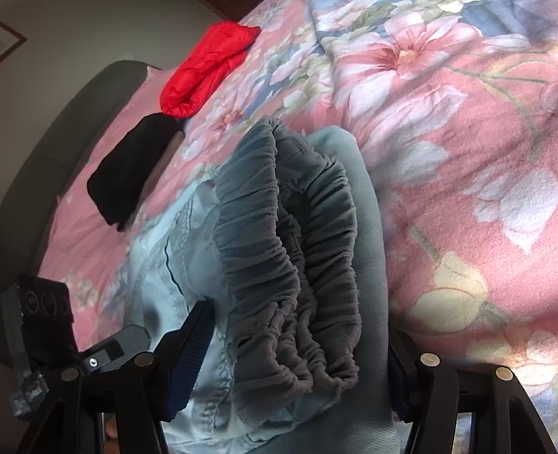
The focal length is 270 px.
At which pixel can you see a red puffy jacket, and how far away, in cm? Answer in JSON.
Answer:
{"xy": [206, 63], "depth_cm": 43.5}

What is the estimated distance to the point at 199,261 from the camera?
0.111 meters

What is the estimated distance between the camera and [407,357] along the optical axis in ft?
0.239

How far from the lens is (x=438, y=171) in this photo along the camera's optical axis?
0.324 feet

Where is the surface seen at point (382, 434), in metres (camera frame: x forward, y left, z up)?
(0.065, -0.033, -0.067)

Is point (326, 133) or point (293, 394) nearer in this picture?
point (293, 394)

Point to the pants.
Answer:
(299, 285)

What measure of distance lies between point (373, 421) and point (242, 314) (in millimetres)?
57

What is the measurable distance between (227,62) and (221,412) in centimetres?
54.3

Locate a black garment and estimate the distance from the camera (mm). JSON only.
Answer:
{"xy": [130, 165], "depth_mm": 459}

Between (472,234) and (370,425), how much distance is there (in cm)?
7.3

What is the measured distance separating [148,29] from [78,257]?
2.253m

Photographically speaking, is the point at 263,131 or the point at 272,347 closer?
the point at 272,347

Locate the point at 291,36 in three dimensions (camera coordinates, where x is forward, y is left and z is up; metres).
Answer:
(0.319, -0.016, 0.269)

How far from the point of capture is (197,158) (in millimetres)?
341

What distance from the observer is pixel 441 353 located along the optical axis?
71 mm

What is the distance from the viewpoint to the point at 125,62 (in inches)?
49.45

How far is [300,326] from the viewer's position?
87 mm

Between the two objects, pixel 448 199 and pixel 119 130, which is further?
pixel 119 130

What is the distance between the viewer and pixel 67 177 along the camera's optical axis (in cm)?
88.5
